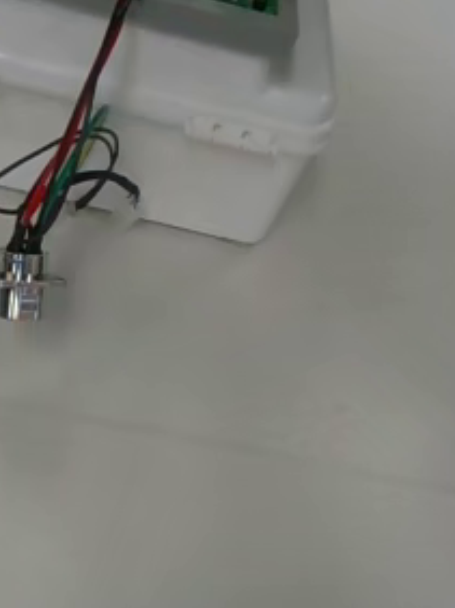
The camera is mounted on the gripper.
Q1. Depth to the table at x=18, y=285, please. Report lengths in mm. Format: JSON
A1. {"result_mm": 358}

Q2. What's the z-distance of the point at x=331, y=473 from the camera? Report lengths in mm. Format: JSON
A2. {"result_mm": 428}

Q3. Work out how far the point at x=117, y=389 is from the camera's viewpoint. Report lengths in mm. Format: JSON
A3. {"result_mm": 421}

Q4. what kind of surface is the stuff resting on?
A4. A smooth, plain light grey surface.

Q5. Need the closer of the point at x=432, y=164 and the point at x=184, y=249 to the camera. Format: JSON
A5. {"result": "point at x=184, y=249"}

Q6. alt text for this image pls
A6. Metal connector on a bundle of coloured wires beside a white plastic box.

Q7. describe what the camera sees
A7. A white plastic box with rounded corners sits in the upper part of the view, with part of a green circuit board above it. Red, black and green wires run down to a shiny metal connector at the left edge. The rest of the view is bare, plain surface.

